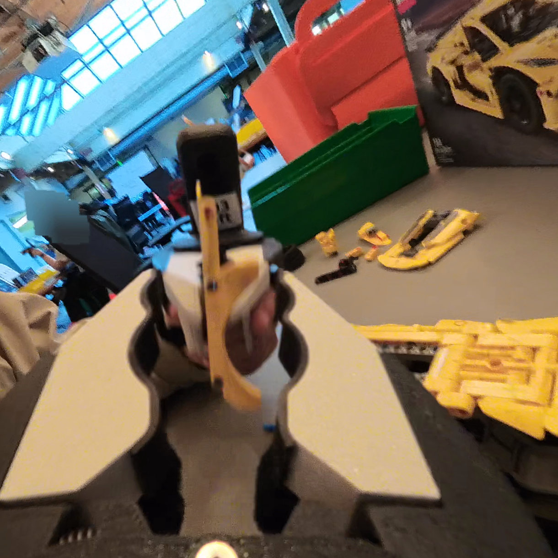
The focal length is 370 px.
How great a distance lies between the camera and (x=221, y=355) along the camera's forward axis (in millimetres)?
162

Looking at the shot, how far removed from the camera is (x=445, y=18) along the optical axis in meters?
0.493

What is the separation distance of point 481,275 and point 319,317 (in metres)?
0.301

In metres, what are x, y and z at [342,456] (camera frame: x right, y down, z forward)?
(0.011, 0.033, 0.068)

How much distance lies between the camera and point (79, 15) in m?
4.238

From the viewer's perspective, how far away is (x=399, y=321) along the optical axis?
355mm

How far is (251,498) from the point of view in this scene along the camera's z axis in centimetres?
25.3

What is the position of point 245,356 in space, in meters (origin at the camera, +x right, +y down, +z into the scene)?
(-0.027, 0.058, 0.261)

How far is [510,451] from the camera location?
7.46 inches

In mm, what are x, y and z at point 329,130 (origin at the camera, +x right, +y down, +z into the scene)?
(88, -297, 826)

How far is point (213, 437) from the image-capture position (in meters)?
0.328

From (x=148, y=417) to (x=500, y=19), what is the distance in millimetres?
517

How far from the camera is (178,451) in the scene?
0.334 m

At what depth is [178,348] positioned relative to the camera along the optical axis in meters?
0.366
